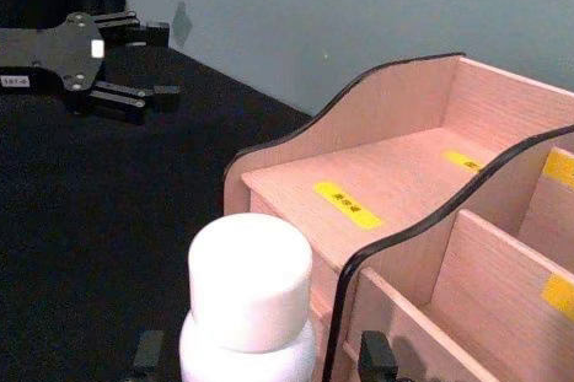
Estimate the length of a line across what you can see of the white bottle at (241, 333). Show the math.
Actual span ≈ 4.1 cm
Endpoints: (181, 335), (313, 331)
Span in pixels = √((313 − 181)² + (335 − 331)²) = 132 px
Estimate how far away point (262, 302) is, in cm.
12.7
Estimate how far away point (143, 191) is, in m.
0.44
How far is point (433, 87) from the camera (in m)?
0.34
